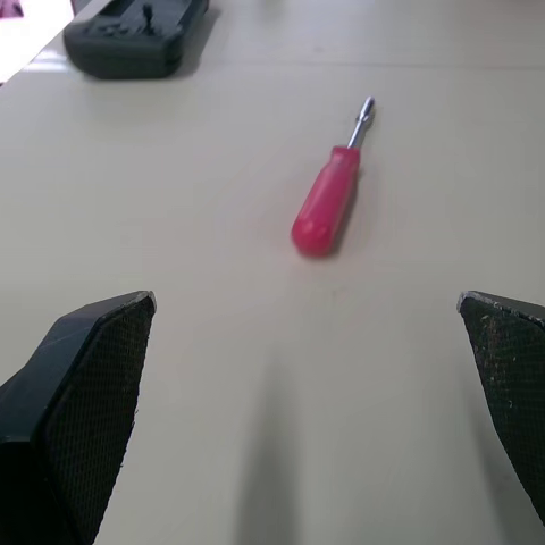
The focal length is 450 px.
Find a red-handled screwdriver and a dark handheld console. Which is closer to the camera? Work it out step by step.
Red-handled screwdriver: at (327, 210), depth ~ 22.6 cm
Dark handheld console: at (135, 26), depth ~ 39.2 cm
Comparison: 22.6 < 39.2
Closer to the camera: red-handled screwdriver
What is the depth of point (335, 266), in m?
0.222
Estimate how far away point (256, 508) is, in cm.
14.3
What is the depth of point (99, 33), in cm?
37.3
